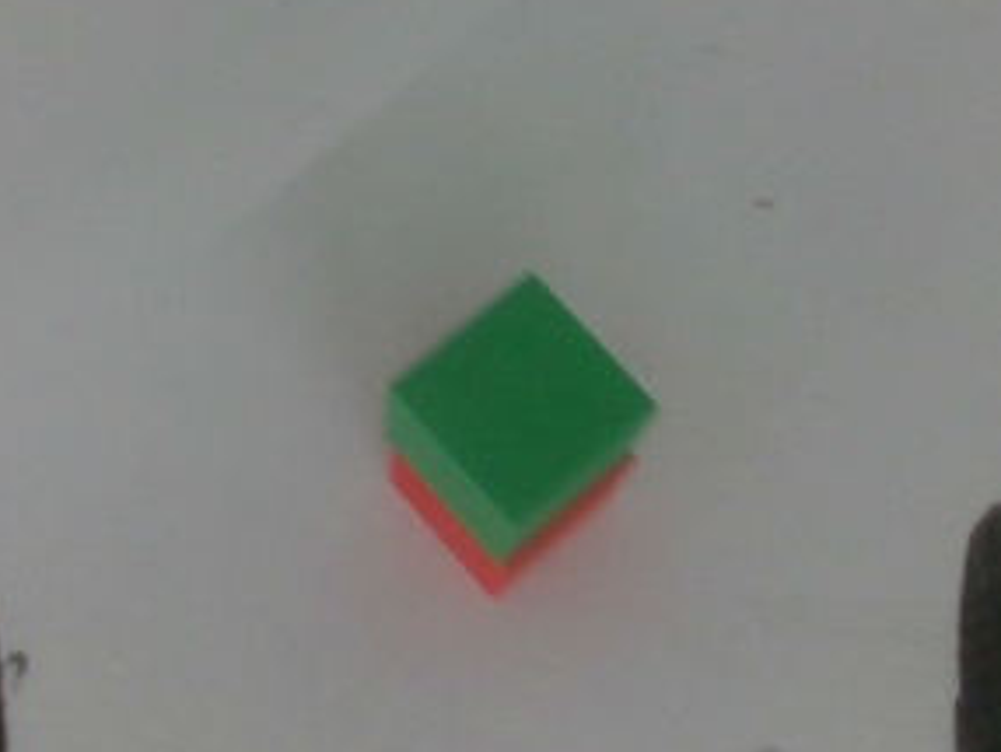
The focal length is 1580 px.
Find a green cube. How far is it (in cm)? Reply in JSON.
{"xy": [519, 407], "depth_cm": 38.0}
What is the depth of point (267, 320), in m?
0.514
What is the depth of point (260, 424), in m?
0.500
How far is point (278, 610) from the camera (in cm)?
47.7
